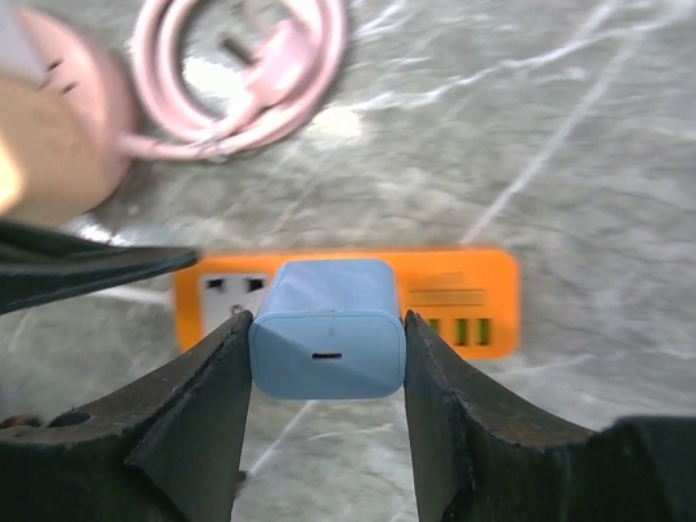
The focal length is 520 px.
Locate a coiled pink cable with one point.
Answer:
[246, 51]

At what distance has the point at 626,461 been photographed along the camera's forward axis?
0.110 ft

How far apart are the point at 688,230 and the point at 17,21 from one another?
1.070 ft

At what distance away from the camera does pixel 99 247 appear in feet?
0.586

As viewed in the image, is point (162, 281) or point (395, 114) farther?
point (162, 281)

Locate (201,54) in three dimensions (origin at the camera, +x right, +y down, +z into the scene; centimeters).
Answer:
(-7.4, -10.4, 25.8)

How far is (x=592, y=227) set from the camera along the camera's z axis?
0.244 m

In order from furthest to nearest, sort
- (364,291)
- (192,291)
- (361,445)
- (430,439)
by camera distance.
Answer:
(361,445)
(192,291)
(364,291)
(430,439)

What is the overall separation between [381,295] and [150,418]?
83 millimetres

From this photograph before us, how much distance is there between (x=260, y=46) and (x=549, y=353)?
7.87 inches

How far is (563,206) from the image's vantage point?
0.801ft

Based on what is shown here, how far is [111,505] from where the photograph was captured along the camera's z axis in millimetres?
61

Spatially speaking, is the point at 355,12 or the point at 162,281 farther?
the point at 162,281

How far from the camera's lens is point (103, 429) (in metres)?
0.069

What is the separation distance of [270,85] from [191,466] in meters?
0.177

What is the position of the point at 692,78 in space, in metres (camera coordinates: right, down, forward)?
(0.155, -0.082, 0.230)

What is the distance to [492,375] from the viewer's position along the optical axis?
25.9cm

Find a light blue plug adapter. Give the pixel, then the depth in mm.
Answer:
(329, 332), 137 mm

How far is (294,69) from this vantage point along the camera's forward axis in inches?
8.78
